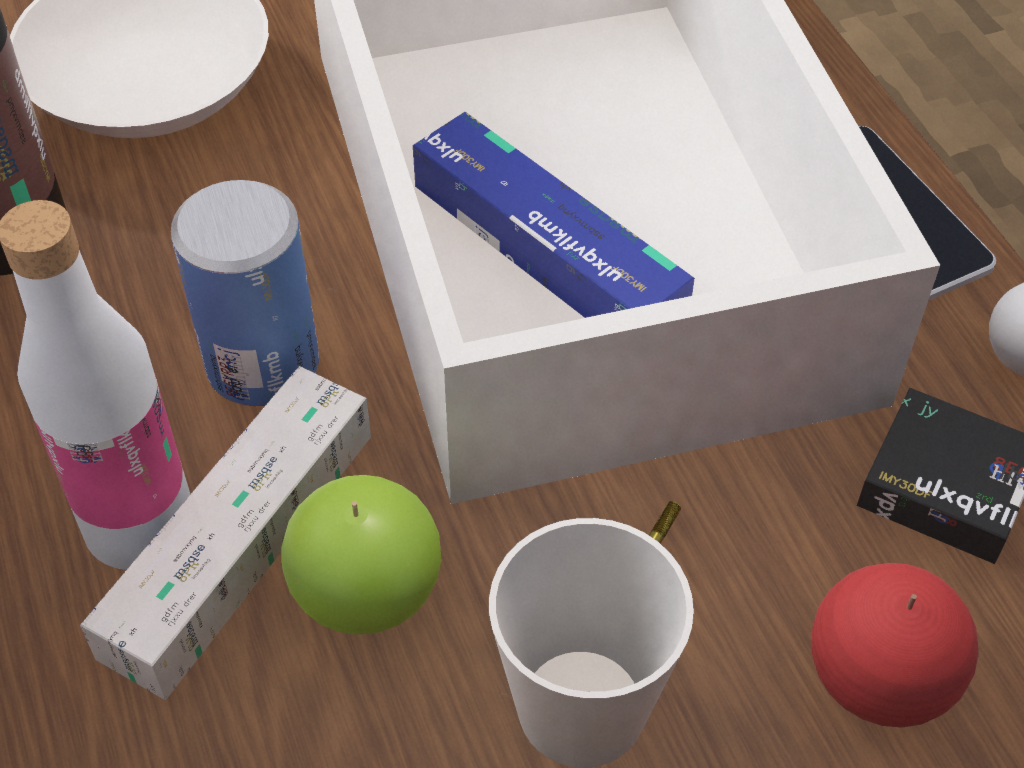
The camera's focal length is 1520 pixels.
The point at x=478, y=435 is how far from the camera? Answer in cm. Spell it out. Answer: seventy-nine centimetres
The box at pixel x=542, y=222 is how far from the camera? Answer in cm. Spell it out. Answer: ninety centimetres
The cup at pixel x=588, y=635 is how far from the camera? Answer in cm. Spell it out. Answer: seventy-six centimetres
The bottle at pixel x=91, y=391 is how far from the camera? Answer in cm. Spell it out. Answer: sixty-nine centimetres
